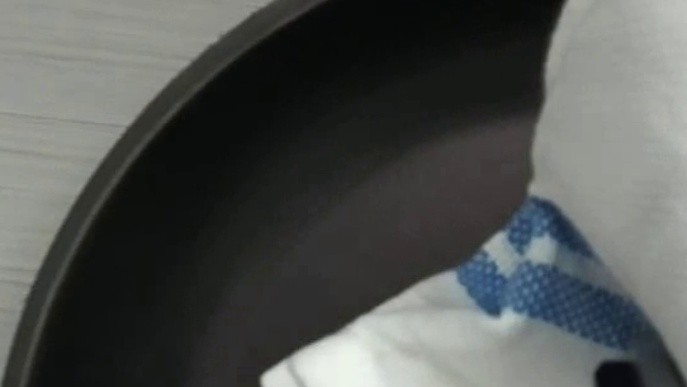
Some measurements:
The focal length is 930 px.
### What's the distance to the spot at (x=686, y=114) from the camera position? Answer in inches. Just the number.
5.5

### Depth reading at the spot at (x=69, y=386)? Answer in inches. Just the number.
11.1

### How far is the spot at (x=194, y=114) from the spot at (x=222, y=152)? Answer in inches. Just the number.
0.7

### Work out how far the spot at (x=243, y=202) is from the spot at (x=686, y=114). Answer in inches. Just the number.
6.9

### Tell me how far it is between the spot at (x=69, y=386) and the spot at (x=513, y=45). Answer in inches. Just the number.
6.4

### Need depth of the spot at (x=194, y=114) from the camera. Answer in inches. Just the number.
10.6

### What is the depth value of the spot at (x=222, y=152)? Answer in inches. Just the number.
11.2

